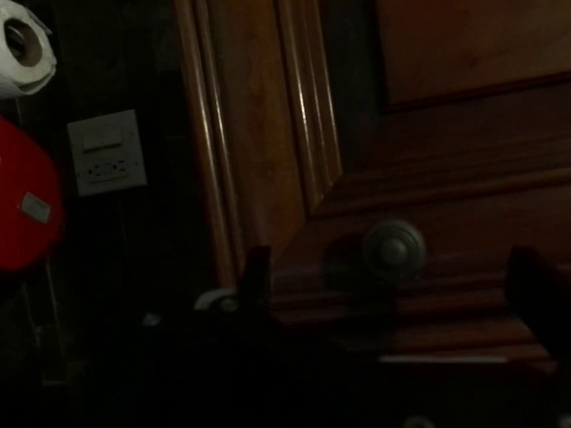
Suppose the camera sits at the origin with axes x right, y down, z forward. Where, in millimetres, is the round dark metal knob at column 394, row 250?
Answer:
(37, 15, 185)
